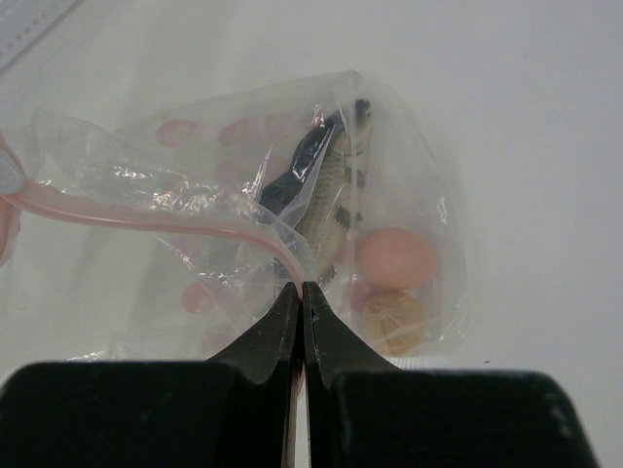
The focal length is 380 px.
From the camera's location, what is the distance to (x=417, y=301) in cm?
30.0

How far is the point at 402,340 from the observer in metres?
0.294

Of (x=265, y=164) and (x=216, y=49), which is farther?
(x=216, y=49)

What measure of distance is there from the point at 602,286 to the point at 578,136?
130 mm

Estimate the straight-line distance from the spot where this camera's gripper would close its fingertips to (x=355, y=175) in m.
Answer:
0.181

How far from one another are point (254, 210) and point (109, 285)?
130 mm

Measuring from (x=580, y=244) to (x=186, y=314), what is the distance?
324mm

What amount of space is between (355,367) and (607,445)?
327 mm

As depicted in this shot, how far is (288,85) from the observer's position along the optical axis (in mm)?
336

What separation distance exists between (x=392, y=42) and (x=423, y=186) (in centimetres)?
13.9

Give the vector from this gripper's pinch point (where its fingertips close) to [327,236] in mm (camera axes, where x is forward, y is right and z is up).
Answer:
(148, 16, 21)

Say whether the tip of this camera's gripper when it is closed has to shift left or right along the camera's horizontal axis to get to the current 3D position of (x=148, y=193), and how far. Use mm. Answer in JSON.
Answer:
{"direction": "left", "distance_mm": 126}

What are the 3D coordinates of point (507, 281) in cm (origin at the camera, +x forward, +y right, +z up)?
(30.5, 15.8, -3.5)

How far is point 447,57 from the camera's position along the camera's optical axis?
34.3 centimetres

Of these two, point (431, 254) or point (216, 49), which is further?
point (216, 49)

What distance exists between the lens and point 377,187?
0.319 m

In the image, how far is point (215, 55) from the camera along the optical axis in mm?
342

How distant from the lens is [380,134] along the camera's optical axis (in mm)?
328

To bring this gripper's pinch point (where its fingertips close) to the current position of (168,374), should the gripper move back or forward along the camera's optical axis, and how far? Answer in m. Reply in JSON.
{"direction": "back", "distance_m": 0.116}

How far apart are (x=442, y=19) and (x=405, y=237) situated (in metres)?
0.212

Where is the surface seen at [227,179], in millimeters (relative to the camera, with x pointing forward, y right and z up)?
(314, -69, 47)

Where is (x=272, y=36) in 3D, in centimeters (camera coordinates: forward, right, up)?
(34.6, -3.6, 18.3)

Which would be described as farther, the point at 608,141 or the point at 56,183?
the point at 608,141

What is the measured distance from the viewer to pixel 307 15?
1.150 feet

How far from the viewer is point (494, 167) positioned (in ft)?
1.062
